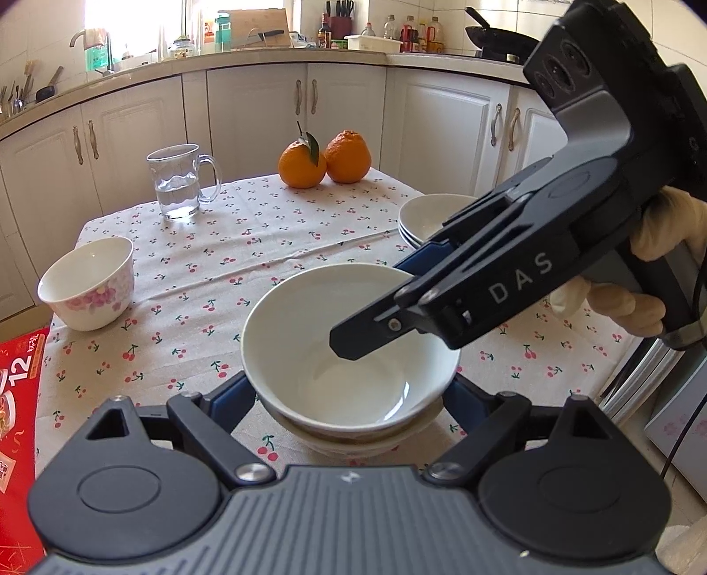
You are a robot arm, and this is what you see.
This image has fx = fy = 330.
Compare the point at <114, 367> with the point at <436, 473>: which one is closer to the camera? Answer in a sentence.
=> Weighing the point at <114, 367> against the point at <436, 473> for camera distance, the nearer is the point at <436, 473>.
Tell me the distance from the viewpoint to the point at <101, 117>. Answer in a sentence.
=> Relative to the camera, the point at <101, 117> sits at a depth of 738 mm.
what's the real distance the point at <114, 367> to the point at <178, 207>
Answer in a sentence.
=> As the crow flies, the point at <114, 367> to the point at <178, 207> is 277 mm.
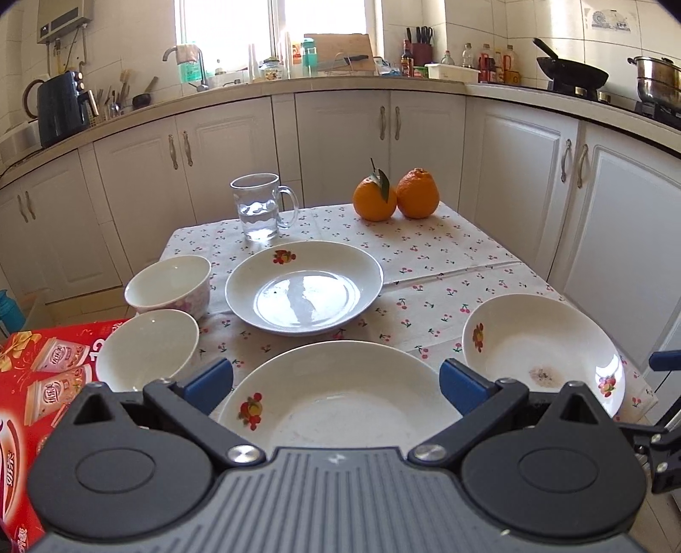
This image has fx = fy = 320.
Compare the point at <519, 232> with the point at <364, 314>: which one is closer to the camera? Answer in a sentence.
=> Weighing the point at <519, 232> against the point at <364, 314> for camera distance, the nearer is the point at <364, 314>.
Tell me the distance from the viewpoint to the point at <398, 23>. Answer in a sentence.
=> Relative to the camera, the point at <398, 23> sits at a depth of 1304 mm.
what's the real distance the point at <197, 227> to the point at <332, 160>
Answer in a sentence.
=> As the crow flies, the point at <197, 227> to the point at <332, 160> is 792 mm.
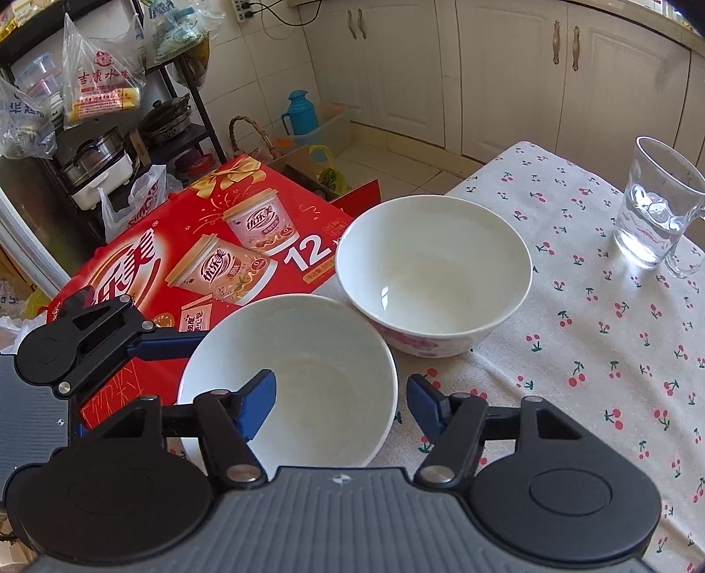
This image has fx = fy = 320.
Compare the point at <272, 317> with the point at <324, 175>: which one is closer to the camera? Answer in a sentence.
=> Weighing the point at <272, 317> against the point at <324, 175> for camera distance, the nearer is the point at <272, 317>.
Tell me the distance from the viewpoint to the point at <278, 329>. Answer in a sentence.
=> Relative to the camera, the point at <278, 329> sits at a depth of 168 mm.
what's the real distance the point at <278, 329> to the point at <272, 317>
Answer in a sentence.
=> As the crow flies, the point at <278, 329> to the point at <272, 317> is 7 mm.
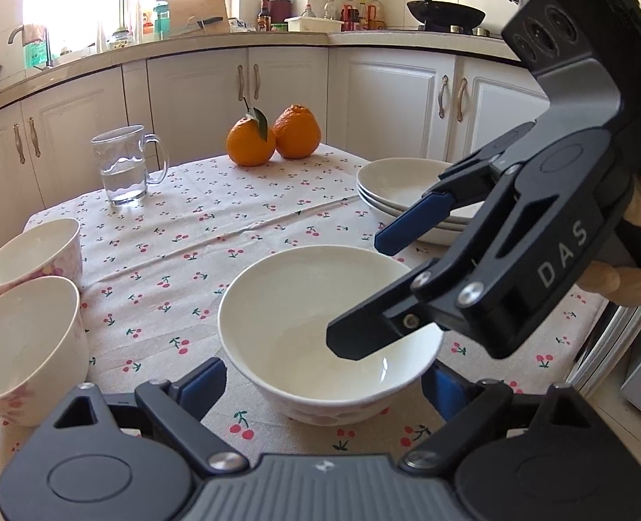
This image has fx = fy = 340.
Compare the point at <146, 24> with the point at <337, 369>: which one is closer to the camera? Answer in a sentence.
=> Weighing the point at <146, 24> against the point at <337, 369> for camera distance, the nearer is the point at <337, 369>.
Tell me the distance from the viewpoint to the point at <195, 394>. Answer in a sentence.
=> Relative to the camera, the point at <195, 394> sits at a depth of 105 mm.
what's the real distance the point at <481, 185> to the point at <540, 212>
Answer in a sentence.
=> As the crow flies, the point at <481, 185> to the point at <540, 212> is 89 mm.
